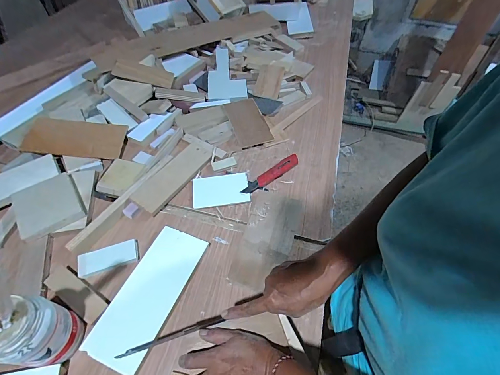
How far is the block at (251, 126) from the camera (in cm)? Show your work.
Edges: (239, 100), (258, 145)
Physical size ≈ 12.9 cm
Apparent size = √((258 - 239)² + (145 - 100)²) = 49 px
Focal length ≈ 270 px
Distance from the camera = focal length · physical size / apparent size = 270 · 12.9 / 49 = 71.1 cm
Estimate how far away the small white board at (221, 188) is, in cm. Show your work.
Edges: (192, 192), (248, 185)
Physical size ≈ 12.4 cm
Apparent size = √((248 - 192)² + (192 - 185)²) = 56 px
Distance from the camera = focal length · physical size / apparent size = 270 · 12.4 / 56 = 59.8 cm
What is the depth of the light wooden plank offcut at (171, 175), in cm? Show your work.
Edges: (146, 210), (211, 146)
Physical size ≈ 20.5 cm
Apparent size = √((211 - 146)² + (210 - 146)²) = 91 px
Distance from the camera = focal length · physical size / apparent size = 270 · 20.5 / 91 = 60.8 cm
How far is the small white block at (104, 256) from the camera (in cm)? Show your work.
Edges: (77, 269), (138, 248)
Physical size ≈ 11.9 cm
Apparent size = √((138 - 77)² + (269 - 248)²) = 65 px
Distance from the camera = focal length · physical size / apparent size = 270 · 11.9 / 65 = 49.4 cm
